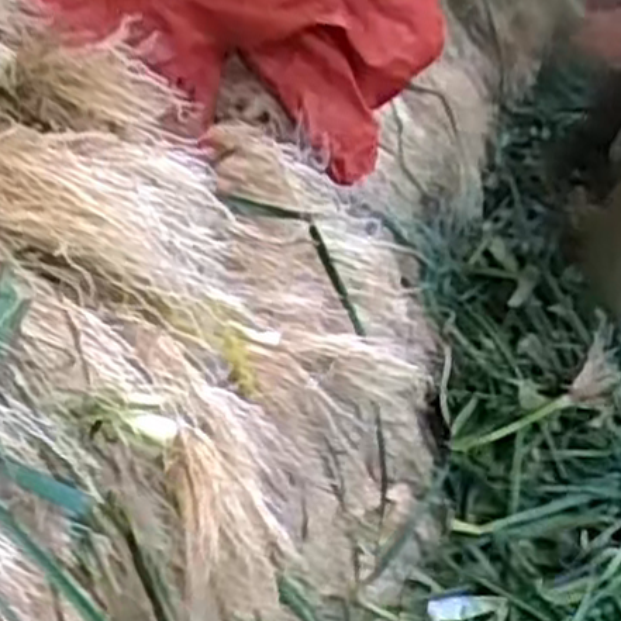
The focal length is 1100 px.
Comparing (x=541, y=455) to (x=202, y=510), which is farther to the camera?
(x=541, y=455)

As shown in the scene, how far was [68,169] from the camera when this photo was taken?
1.886ft

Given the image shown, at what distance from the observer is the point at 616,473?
57.78 inches

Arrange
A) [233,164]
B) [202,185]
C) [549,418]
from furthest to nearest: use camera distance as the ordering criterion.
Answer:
[549,418] → [233,164] → [202,185]

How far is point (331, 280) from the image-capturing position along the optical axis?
862 millimetres

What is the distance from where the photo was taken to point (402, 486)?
1.35 m

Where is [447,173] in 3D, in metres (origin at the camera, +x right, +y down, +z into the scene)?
(0.199, -0.198, 1.639)

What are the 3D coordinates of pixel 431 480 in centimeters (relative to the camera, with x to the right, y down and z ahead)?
(15.8, 22.3, 142.7)

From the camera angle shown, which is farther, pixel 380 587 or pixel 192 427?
pixel 380 587

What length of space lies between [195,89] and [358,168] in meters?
0.16

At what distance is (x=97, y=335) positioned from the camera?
1.798 ft

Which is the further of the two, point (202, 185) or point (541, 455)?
point (541, 455)

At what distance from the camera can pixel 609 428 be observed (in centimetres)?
147.8

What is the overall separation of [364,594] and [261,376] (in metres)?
0.57

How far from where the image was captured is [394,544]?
4.260 feet

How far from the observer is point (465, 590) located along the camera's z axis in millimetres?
1277

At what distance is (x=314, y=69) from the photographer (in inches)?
36.04

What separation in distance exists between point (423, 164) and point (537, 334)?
29.6 cm

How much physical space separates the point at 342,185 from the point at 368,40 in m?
0.12

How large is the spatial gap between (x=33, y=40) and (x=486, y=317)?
0.94m

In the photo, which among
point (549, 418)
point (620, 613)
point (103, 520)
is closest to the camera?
point (103, 520)

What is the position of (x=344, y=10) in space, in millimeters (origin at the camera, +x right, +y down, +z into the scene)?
(26, -233, 888)

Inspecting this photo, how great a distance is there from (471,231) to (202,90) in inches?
35.78
